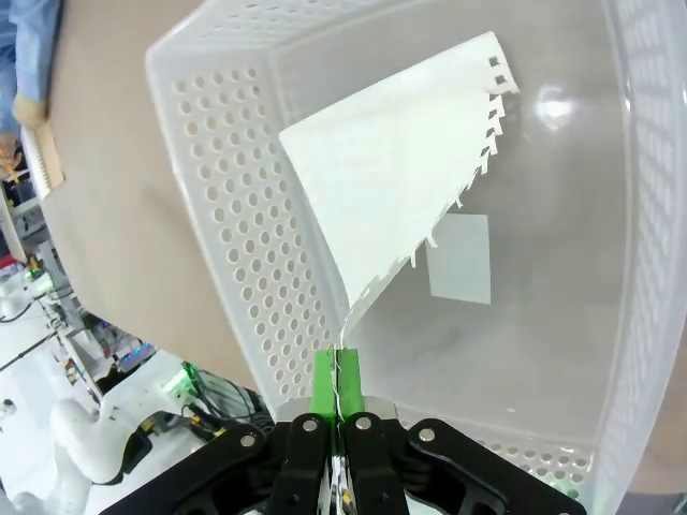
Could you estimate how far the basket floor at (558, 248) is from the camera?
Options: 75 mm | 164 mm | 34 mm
164 mm
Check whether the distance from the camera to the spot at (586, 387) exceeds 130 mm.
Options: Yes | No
Yes
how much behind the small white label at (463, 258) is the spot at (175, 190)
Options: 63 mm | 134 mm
134 mm
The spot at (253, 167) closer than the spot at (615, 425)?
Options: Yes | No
No
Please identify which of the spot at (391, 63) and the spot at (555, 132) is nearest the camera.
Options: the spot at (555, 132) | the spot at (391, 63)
the spot at (555, 132)
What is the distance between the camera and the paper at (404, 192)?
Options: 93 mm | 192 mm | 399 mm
192 mm
